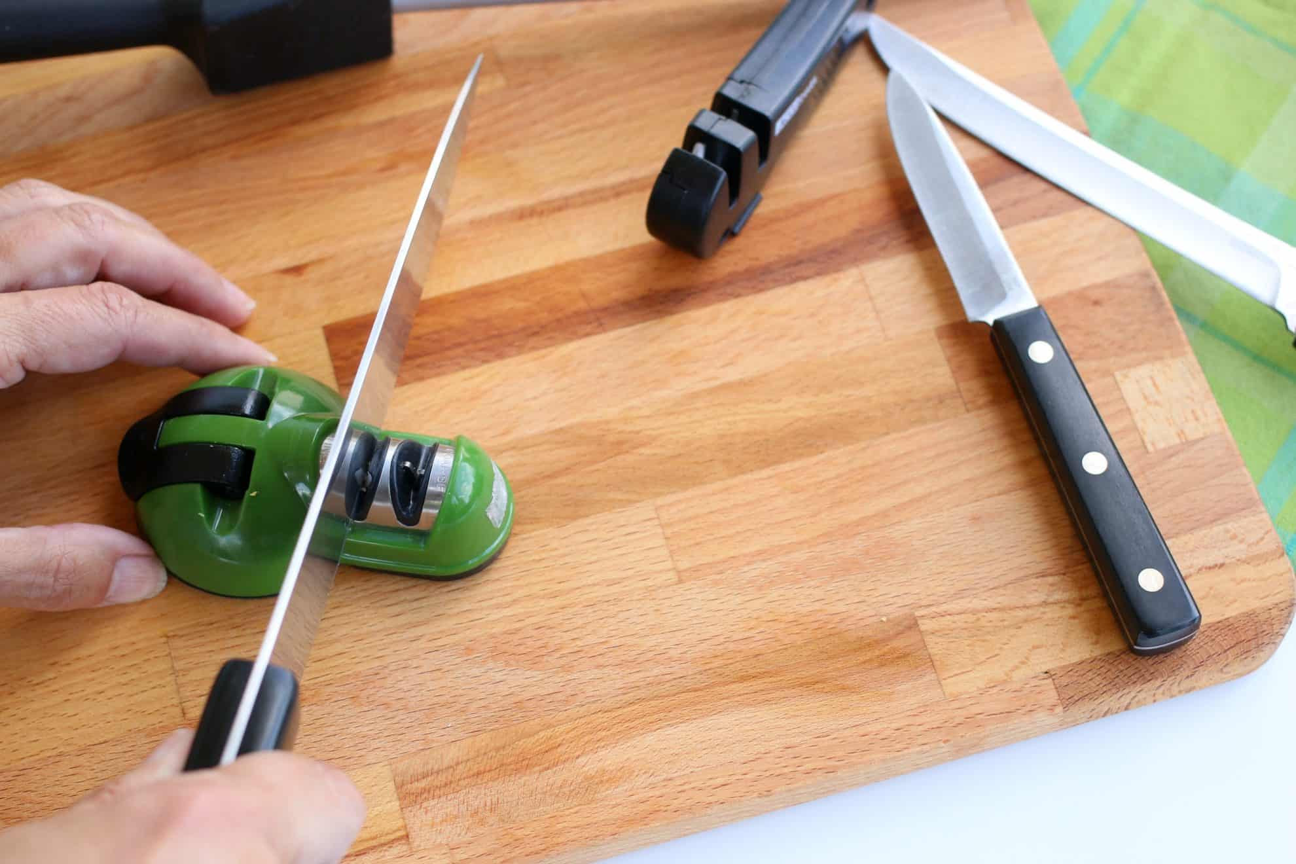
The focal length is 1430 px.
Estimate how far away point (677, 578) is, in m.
0.419
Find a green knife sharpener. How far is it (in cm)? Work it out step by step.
Position in the image: (270, 480)
Edges: (118, 460), (511, 514)
Apparent size = sqrt((511 - 118)^2 + (514 - 460)^2) = 397 px
True size: about 11.0 cm
Distance from the camera = focal length * true size / apparent size = 1430 * 11.0 / 397 = 39.6 cm
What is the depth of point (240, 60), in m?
0.465
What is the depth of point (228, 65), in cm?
46.4
